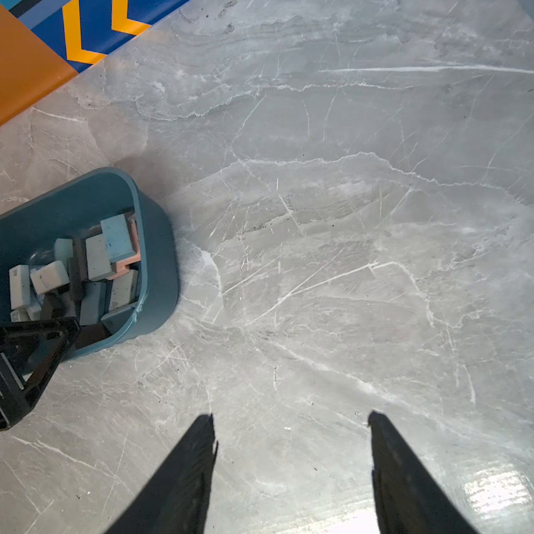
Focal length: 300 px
Prompt: Is the blue-grey eraser @ (115, 228) less than 20 centimetres away from the gripper tips or not? (yes/no)
Response: no

